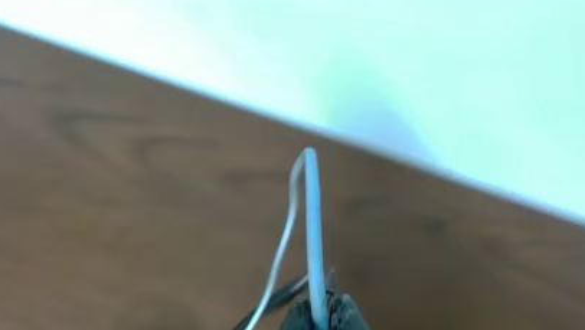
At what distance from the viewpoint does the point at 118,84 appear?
0.56m

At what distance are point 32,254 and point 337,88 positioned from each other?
0.34m

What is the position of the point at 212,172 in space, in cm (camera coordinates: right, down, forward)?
(-8.5, 0.8, 50.9)

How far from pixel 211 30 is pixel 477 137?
30.6 cm

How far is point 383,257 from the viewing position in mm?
479

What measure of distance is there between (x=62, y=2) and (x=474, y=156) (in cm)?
48.9

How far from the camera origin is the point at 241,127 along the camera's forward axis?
0.55 meters

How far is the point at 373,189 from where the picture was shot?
528 mm

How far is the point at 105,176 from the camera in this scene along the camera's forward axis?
0.48m

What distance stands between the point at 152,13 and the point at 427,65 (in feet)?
0.95

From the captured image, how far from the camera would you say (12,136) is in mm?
494

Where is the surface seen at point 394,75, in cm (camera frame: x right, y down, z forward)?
(10.3, -9.0, 46.9)

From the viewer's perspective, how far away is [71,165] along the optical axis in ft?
1.59

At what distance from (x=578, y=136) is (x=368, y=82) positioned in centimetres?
22.0

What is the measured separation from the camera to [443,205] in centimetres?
53.1

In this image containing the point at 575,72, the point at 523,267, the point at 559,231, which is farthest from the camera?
the point at 559,231

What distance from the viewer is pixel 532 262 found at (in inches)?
19.80

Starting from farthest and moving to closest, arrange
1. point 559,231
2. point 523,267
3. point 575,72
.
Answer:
point 559,231, point 523,267, point 575,72

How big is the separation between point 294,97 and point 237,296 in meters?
0.23

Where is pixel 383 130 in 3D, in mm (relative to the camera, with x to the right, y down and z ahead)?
(105, -39, 531)

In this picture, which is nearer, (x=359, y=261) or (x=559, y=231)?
(x=359, y=261)

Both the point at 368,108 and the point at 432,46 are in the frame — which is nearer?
the point at 432,46

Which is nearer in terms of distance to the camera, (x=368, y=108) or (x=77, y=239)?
(x=77, y=239)
